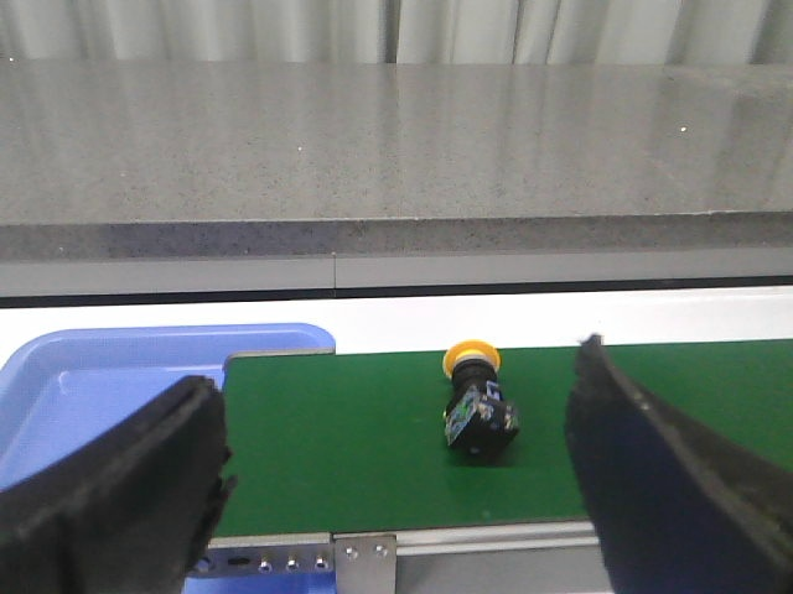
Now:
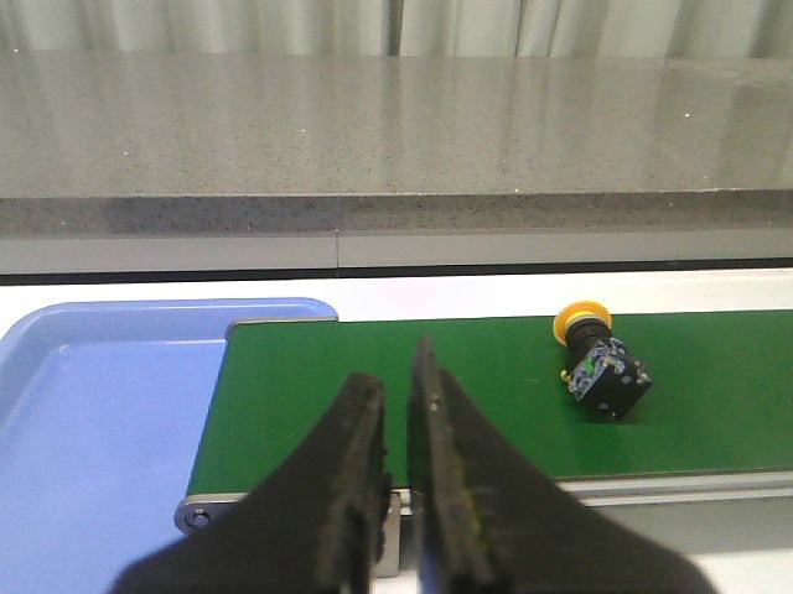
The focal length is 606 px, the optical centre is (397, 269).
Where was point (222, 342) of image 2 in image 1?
[221, 372]
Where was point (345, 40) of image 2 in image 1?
[342, 47]
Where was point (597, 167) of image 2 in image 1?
[593, 187]
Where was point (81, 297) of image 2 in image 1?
[80, 321]
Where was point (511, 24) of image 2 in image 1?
[508, 30]
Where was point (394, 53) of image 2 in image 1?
[391, 61]
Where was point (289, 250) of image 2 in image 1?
[286, 272]
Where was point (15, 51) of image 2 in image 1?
[11, 60]
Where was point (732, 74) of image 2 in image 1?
[730, 84]
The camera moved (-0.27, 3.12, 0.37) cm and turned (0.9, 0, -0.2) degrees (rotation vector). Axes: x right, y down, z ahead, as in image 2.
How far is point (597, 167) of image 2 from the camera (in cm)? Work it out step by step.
Match in image 1: (593, 187)
Lens distortion: small
With the camera's turn undone = (593, 187) rotated by (-0.9, 0, 0.2) degrees = (593, 197)
Shift in y = 197 - 167 = 30 px
Pixels from centre = 197 - 269 = -72 px
Depth = (focal length × move down - pixels from centre × move ahead) / shift = (606 × 3.12 - (-72) × 0.37) / 30 = (1890.72 - (-26.64)) / 30 = 1917.36 / 30 = 63.9 cm
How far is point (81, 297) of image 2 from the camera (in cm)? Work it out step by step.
Match in image 1: (80, 321)
Lens distortion: small
With the camera's turn undone = (80, 321) rotated by (-0.9, 0, 0.2) degrees = (79, 329)
Shift in y = 329 - 297 = 32 px
Pixels from centre = 329 - 269 = 60 px
Depth = (focal length × move down - pixels from centre × move ahead) / shift = (606 × 3.12 - 60 × 0.37) / 32 = (1890.72 - 22.2) / 32 = 1868.52 / 32 = 58.4 cm
